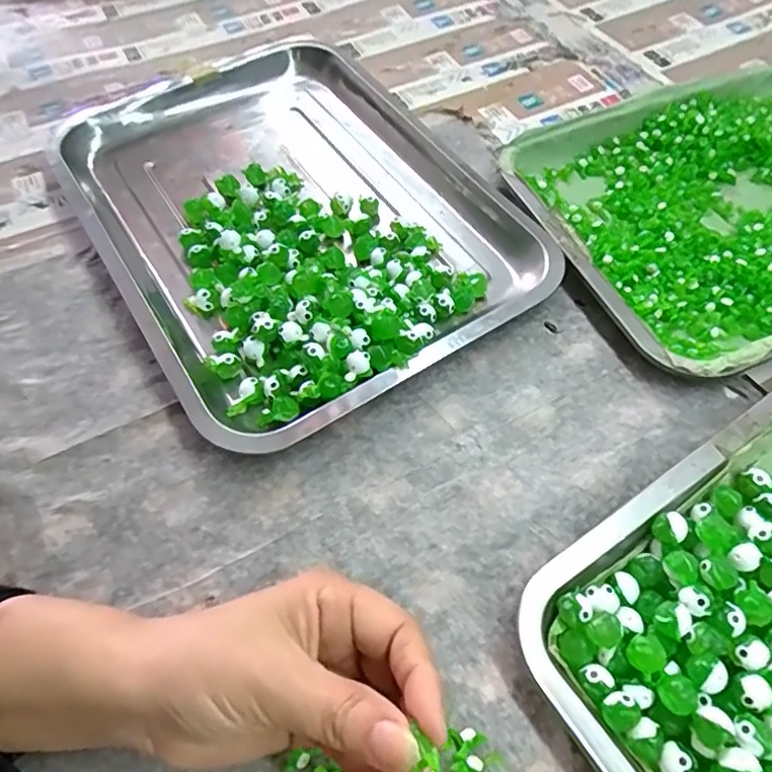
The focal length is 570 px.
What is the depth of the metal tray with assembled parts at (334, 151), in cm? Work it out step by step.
Edges: (188, 421), (540, 227)
Real span ≈ 29.7 cm
Span in pixels = √((540 - 188)² + (421 - 227)²) = 402 px
Depth = focal length · real span / span in pixels = 570 · 29.7 / 402 = 42.1 cm
